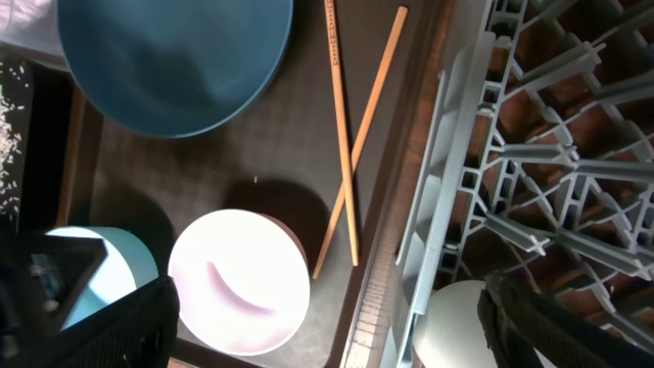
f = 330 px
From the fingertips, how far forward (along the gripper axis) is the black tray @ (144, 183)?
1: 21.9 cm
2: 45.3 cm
1
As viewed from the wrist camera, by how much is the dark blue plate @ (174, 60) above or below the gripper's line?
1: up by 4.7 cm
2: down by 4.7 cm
1
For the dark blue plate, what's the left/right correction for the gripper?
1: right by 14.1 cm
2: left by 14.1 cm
2
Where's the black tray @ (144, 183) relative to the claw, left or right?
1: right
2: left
2
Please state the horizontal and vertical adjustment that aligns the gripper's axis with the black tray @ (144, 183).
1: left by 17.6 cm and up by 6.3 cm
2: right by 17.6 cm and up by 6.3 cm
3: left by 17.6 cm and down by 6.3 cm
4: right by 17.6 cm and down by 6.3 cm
3
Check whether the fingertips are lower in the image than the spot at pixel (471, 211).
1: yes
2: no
1
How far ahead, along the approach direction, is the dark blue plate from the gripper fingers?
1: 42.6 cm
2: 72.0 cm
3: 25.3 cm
3
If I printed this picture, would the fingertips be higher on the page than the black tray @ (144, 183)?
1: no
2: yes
1
